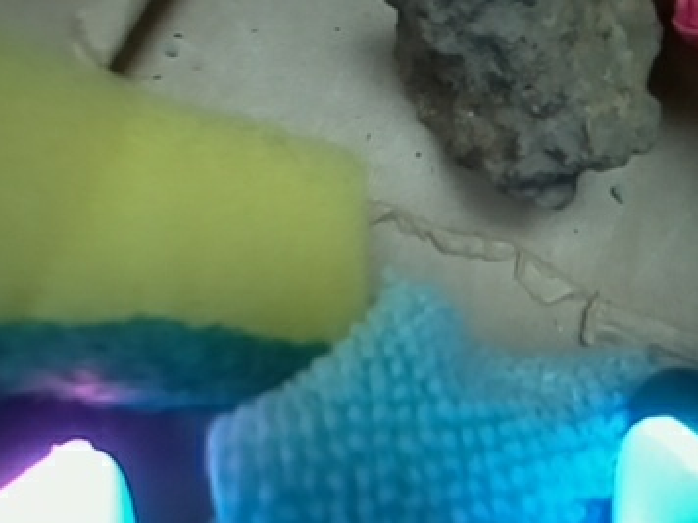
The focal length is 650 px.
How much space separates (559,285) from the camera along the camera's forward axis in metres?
0.10

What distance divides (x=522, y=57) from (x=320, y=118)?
0.03m

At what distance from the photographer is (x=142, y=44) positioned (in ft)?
0.29

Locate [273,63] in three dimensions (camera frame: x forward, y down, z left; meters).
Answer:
(0.091, -0.028, 0.011)

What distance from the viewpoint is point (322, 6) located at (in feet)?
0.30

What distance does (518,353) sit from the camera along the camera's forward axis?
94mm

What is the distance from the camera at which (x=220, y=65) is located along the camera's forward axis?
0.09 meters

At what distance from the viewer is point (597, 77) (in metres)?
0.07

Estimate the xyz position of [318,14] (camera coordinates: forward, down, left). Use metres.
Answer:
(0.092, -0.036, 0.004)

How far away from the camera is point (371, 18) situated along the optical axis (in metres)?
0.09

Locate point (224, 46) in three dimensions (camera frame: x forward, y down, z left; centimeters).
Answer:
(9.1, -3.1, 1.8)

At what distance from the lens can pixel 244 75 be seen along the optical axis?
0.299 feet

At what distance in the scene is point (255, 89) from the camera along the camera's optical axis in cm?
9.1
